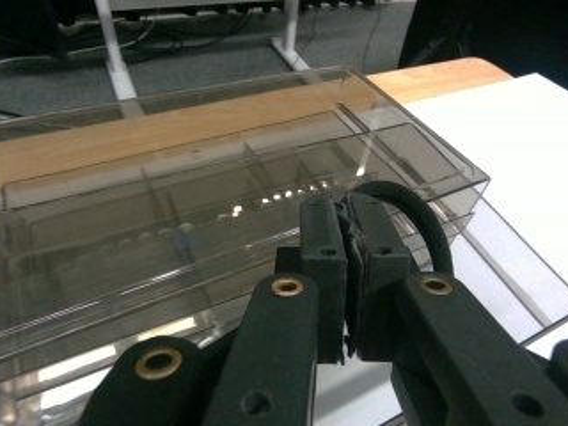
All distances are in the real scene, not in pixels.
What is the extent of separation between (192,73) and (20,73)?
2.159 ft

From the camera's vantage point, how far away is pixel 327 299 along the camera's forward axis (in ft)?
0.25

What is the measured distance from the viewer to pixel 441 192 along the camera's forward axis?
0.629 ft

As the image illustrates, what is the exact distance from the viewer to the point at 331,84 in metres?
0.27

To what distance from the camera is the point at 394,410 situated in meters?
0.21

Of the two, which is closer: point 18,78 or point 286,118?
point 286,118

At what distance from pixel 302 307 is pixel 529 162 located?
411 millimetres

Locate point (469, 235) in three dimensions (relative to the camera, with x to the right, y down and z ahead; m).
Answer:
(0.103, 0.012, 0.209)

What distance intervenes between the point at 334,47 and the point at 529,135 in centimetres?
164.1

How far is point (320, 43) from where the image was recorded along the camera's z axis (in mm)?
1901

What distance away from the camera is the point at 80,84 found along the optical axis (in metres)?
1.54

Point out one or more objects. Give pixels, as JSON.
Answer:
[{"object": "black ring", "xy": [412, 213]}]

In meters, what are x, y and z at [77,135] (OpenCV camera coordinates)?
(-0.108, -0.041, 0.207)

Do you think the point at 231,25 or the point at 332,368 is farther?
the point at 231,25

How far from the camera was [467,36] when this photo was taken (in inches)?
52.16

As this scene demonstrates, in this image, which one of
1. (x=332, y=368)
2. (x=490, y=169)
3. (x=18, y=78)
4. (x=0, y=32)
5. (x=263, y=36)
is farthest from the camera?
(x=263, y=36)

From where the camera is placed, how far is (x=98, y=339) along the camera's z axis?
13.6 centimetres

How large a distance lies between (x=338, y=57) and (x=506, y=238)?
1.79 meters
